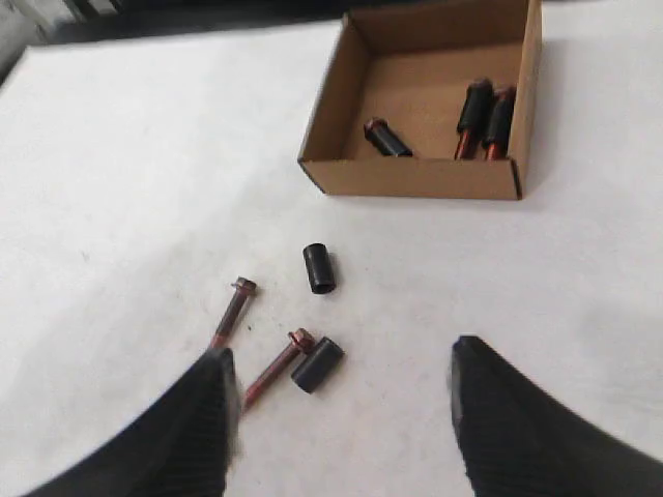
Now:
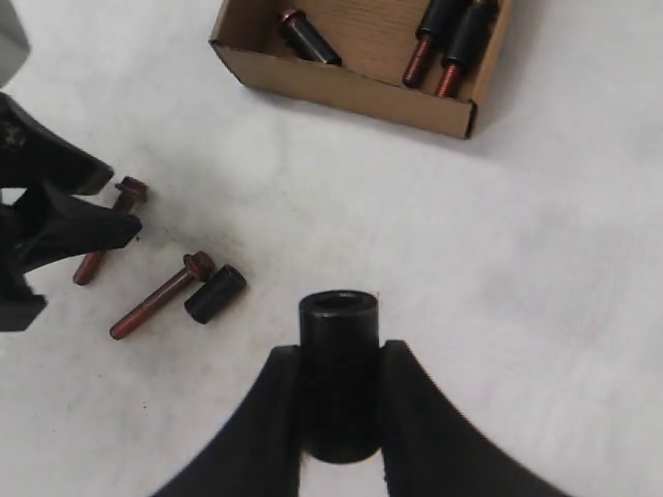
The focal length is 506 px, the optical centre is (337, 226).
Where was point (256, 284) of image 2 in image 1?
[353, 353]
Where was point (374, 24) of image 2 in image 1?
[425, 130]
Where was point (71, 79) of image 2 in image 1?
[196, 215]
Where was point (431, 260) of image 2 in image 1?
[508, 307]
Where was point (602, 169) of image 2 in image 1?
[650, 203]
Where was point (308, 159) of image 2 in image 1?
[385, 241]
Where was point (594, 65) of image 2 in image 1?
[619, 124]
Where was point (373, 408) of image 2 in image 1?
on the gripper
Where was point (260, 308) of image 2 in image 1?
[358, 373]
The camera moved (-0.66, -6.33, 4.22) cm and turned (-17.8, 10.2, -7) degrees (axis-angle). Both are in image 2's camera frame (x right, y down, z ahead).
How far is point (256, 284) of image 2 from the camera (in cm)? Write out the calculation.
In image 1: (353, 353)
Lens distortion: small
With the camera's turn undone = (353, 353) rotated by (17.8, -10.2, 7) degrees = (257, 189)
Shift in y = 189 - 284 = -95 px
Pixels from centre = 189 - 226 = -37 px
Depth = (focal length * move down - pixels from centre * move ahead) / shift = (506 * (-6.33) - (-37) * 4.22) / (-95) = (-3202.98 - (-156.14)) / (-95) = -3046.84 / (-95) = 32.1 cm
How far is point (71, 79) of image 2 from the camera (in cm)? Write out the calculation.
In image 1: (196, 215)
Lens distortion: small
With the camera's turn undone = (196, 215) rotated by (17.8, -10.2, 7) degrees = (92, 18)
Shift in y = 18 - 79 = -61 px
Pixels from centre = 18 - 226 = -208 px
Depth = (focal length * move down - pixels from centre * move ahead) / shift = (506 * (-6.33) - (-208) * 4.22) / (-61) = (-3202.98 - (-877.76)) / (-61) = -2325.22 / (-61) = 38.1 cm
